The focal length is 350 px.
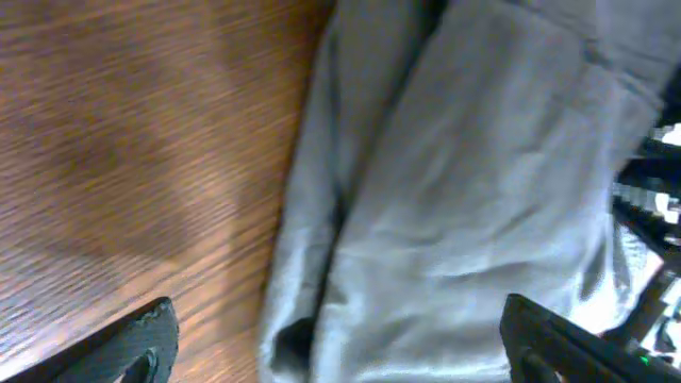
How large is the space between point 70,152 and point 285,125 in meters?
0.06

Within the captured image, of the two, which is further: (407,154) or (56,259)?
(407,154)

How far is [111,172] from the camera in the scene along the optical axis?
0.09 metres

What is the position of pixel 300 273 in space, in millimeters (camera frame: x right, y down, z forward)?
(-16, 31, 132)

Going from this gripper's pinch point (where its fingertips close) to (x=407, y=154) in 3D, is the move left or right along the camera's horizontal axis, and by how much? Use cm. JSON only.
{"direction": "right", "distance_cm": 2.6}

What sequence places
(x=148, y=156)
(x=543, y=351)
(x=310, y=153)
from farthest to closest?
1. (x=310, y=153)
2. (x=148, y=156)
3. (x=543, y=351)

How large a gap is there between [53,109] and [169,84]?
27mm

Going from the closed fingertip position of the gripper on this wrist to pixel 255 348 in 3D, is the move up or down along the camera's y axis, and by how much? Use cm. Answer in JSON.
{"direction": "down", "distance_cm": 2.8}

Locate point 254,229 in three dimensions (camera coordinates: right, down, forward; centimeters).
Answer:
(-3.1, 1.3, 12.2)

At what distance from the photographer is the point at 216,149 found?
4.24 inches

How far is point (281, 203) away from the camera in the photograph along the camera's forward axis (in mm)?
125

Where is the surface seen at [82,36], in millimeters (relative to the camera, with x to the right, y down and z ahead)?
(-63, -38, 84)

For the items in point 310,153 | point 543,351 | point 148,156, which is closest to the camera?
point 543,351

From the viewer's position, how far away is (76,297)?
97mm

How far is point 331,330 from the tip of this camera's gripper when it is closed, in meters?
0.05

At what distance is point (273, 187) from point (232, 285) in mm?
38

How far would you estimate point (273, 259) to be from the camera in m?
0.13

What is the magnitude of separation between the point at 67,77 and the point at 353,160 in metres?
0.09

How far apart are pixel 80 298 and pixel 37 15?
0.07 meters

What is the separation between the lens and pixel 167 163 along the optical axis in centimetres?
10.1

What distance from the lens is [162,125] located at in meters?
0.10

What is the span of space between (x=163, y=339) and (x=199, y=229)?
0.115 feet

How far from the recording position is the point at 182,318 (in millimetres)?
116

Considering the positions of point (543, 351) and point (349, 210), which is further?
point (349, 210)

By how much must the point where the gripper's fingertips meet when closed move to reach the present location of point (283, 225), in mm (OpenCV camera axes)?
(-20, -22, 30)

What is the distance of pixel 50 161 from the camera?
0.283ft

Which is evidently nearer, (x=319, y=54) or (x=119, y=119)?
(x=119, y=119)
